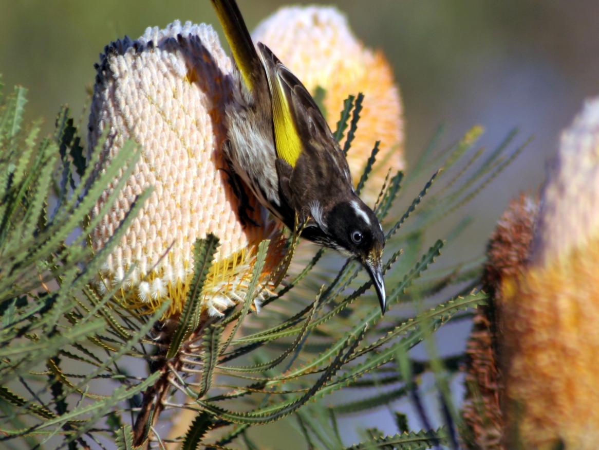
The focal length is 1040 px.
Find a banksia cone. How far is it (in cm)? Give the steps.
Location: (177, 169)
Opposite edges: (153, 28), (208, 313)
Size in the image = √((208 - 153)² + (313 - 28)²) = 290 px
Real size ≈ 9.8 cm
Distance = focal length · real size / size in the image = 1040 · 9.8 / 290 = 35.1 cm
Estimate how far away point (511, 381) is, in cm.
27.9
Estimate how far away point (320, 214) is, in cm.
46.2
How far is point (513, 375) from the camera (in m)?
0.278
